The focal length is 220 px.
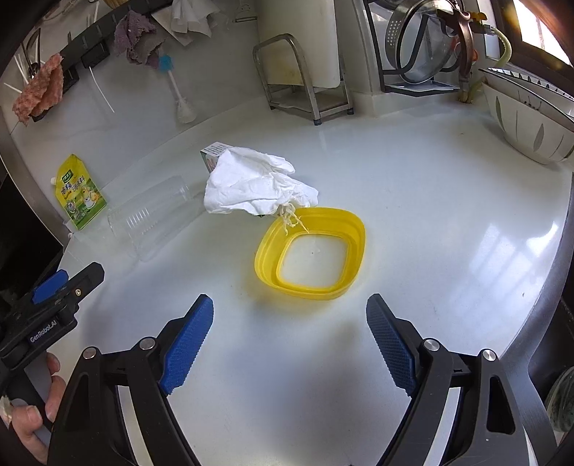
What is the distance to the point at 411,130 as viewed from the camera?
0.267m

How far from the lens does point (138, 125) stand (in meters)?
0.390

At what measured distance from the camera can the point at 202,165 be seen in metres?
0.352

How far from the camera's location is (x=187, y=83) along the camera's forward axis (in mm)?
381

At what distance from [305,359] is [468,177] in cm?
23.5

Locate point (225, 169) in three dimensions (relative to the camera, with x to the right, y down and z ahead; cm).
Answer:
(-4.1, -4.3, 14.3)

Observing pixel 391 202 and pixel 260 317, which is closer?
pixel 260 317

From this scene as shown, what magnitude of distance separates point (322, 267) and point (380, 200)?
0.084 m

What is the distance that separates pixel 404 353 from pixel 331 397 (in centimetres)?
5.7

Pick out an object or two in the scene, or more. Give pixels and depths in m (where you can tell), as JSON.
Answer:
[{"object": "dish rack", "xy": [376, 42]}, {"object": "carton", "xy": [213, 150], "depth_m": 0.237}, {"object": "tissue", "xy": [252, 185], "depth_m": 0.150}, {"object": "cup", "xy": [150, 217], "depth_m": 0.206}, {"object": "white patterned bowl", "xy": [533, 126]}]

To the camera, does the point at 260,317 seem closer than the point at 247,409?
No

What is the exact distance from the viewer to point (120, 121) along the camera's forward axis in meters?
0.360

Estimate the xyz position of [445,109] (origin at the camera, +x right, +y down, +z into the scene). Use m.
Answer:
(0.310, -0.248, 0.308)

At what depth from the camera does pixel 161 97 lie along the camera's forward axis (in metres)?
0.378

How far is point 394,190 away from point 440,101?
352mm

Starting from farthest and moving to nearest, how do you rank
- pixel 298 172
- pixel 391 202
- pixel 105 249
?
pixel 105 249, pixel 298 172, pixel 391 202

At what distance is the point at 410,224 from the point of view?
6.26 inches

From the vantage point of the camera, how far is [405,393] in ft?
0.275
